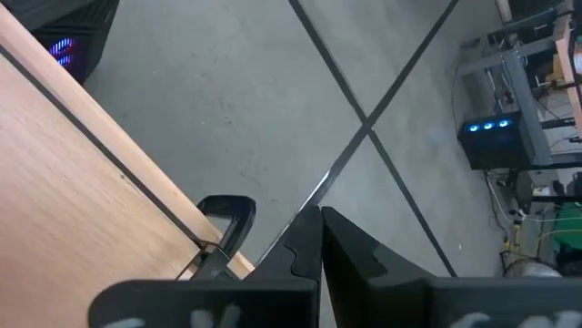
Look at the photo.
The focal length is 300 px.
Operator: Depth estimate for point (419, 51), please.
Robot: 2.45 metres
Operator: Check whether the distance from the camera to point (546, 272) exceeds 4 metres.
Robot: no
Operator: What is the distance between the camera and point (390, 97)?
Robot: 2.11 metres
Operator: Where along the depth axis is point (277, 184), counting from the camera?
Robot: 1.45 metres
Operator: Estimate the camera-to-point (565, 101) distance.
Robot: 2.70 metres
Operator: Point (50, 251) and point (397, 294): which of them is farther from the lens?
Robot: point (50, 251)
